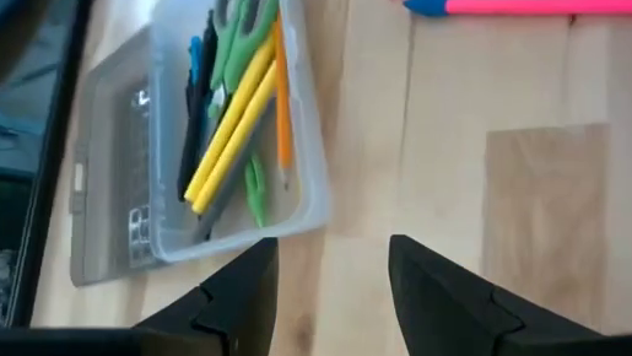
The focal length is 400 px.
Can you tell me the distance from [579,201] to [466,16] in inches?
4.27

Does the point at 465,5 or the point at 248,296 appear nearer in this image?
the point at 248,296

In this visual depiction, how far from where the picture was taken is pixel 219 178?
26.3 centimetres

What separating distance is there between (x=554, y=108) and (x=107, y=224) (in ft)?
1.193

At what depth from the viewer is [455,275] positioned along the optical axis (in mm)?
80

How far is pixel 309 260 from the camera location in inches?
9.40

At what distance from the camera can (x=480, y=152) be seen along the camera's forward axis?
19.4 centimetres

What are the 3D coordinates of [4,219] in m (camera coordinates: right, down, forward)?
(-1.861, 0.245, 2.268)

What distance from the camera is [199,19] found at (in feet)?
1.058

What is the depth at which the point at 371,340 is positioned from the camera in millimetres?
207

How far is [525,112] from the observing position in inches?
7.33

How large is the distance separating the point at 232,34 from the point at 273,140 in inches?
3.25

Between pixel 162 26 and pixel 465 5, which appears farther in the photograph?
pixel 162 26

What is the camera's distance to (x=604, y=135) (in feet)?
0.549

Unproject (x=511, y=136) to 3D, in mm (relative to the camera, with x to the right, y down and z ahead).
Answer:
(90, -19, 188)

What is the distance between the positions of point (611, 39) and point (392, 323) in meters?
0.161

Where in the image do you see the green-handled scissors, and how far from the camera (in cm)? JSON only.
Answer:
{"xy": [242, 11], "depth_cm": 27.5}

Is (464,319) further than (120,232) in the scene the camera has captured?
No
